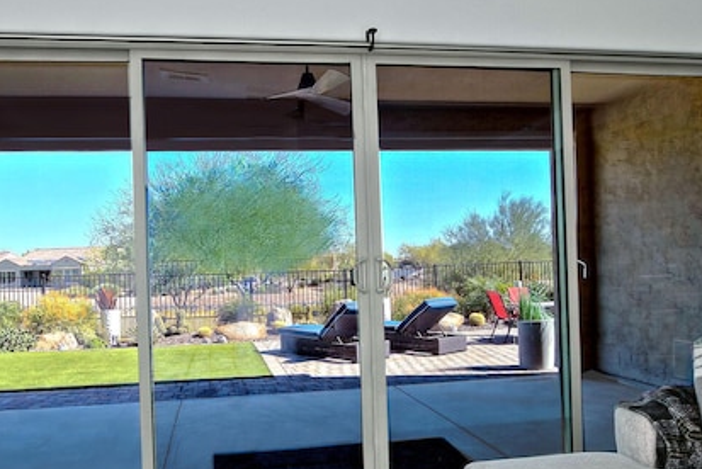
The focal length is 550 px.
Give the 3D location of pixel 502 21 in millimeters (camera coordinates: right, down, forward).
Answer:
(737, -1055, 2867)

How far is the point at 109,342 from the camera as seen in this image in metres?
2.88

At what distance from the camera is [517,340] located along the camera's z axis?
9.93ft

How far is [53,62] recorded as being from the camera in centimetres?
248

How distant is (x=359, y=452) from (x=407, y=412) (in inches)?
12.7

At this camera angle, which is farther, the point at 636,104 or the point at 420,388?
the point at 636,104

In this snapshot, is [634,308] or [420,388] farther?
[634,308]

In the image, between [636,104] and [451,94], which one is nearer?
[451,94]

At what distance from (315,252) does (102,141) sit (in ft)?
5.23

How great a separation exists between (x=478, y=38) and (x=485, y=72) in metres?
0.20

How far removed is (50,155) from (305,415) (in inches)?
86.0

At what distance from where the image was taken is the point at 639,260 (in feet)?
12.6

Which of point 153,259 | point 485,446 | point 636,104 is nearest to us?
point 153,259

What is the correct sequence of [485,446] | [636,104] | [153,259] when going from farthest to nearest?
[636,104], [485,446], [153,259]

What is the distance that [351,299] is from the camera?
9.12 feet

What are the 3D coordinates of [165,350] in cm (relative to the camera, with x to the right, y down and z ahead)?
(-90, 56, 255)

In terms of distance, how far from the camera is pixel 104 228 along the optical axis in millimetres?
2818

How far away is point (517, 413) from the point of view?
10.1ft

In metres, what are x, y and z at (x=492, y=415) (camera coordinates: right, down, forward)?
(0.77, 1.00, 3.09)

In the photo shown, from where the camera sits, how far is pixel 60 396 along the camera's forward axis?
3254 mm

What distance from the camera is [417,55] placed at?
9.28 ft

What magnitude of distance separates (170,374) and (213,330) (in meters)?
0.29

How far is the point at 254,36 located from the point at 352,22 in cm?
48
